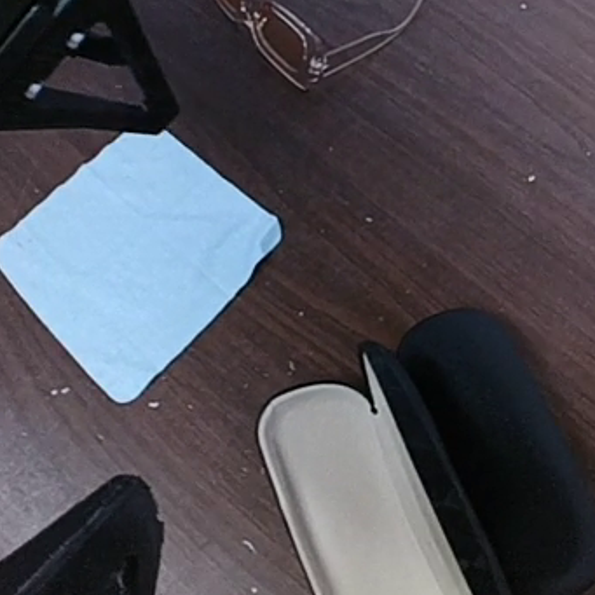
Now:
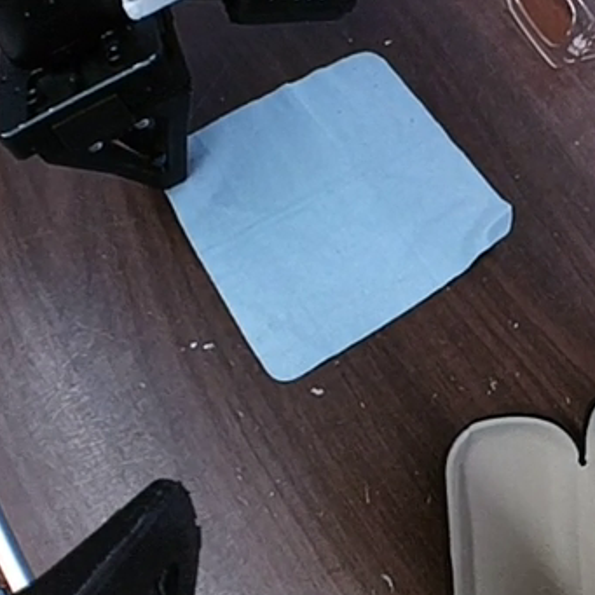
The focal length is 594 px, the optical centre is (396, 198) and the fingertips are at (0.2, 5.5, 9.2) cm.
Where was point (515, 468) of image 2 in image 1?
[323, 429]
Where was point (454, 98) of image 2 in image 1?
[219, 140]
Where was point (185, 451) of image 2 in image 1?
[67, 477]
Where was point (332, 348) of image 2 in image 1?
[157, 368]
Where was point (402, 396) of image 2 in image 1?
[220, 393]
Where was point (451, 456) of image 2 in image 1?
[261, 429]
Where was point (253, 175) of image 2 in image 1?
[70, 246]
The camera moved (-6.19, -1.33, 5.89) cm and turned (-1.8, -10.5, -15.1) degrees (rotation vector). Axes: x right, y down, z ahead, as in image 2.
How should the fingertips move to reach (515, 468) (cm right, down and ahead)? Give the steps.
Same point in image 1: (323, 429)
Lens distortion: too large to triangulate
Depth: about 22.2 cm
Right of the camera: about 4.9 cm
Down from the camera: about 11.0 cm
From the fingertips = (right, down, depth) - fingertips = (4.9, 11.0, 22.2) - (0.2, 5.5, 9.2) = (4.7, 5.5, 13.0) cm
Between the fingers? no
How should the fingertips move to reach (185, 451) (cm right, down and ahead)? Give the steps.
Same point in image 1: (67, 477)
Lens distortion: too large to triangulate
Depth: about 22.0 cm
Right of the camera: about -8.7 cm
Down from the camera: about 10.5 cm
From the fingertips = (right, down, depth) - fingertips = (-8.7, 10.5, 22.0) - (0.2, 5.5, 9.2) = (-8.9, 5.0, 12.8) cm
Between the fingers? no
